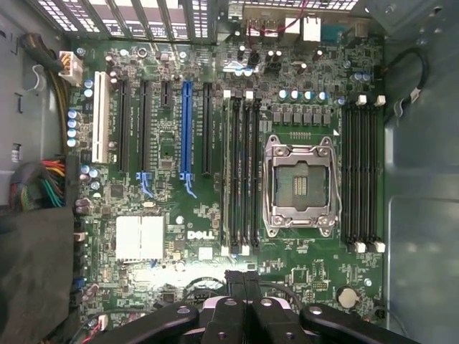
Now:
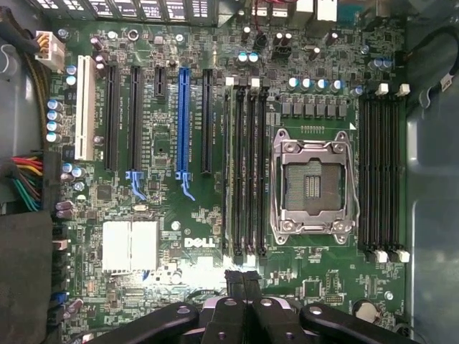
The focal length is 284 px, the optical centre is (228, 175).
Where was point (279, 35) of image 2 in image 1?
[270, 53]
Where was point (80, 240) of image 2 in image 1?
[96, 233]
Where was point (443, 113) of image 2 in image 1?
[413, 122]
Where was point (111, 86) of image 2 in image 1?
[123, 98]
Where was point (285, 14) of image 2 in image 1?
[276, 35]
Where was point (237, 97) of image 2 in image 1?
[233, 107]
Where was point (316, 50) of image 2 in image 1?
[303, 66]
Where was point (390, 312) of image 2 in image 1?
[369, 297]
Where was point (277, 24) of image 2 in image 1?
[269, 42]
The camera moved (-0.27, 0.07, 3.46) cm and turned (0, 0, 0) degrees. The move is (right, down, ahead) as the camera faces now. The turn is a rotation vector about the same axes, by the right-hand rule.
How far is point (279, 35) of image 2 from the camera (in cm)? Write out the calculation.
Same point in image 1: (270, 53)
Lens distortion: small
With the camera's turn undone = (270, 53) rotated by (0, 0, 0) degrees = (270, 53)
Disparity in y = 53 - 35 = 18 px
Pixels from centre = 53 - 175 = -122 px
Depth = (focal length × move down - pixels from centre × move ahead) / disparity = (284 × 0.07 - (-122) × 3.46) / 18 = (19.88 - (-422.12)) / 18 = 442 / 18 = 24.6 cm
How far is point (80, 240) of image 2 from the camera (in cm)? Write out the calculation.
Same point in image 1: (96, 233)
Lens distortion: small
With the camera's turn undone = (96, 233) rotated by (0, 0, 0) degrees = (96, 233)
Disparity in x = 96 - 80 = 16 px
Pixels from centre = 96 - 228 = -132 px
Depth = (focal length × move right - pixels from centre × move ahead) / disparity = (284 × (-0.27) - (-132) × 3.46) / 16 = (-76.68 - (-456.72)) / 16 = 380.04 / 16 = 23.8 cm
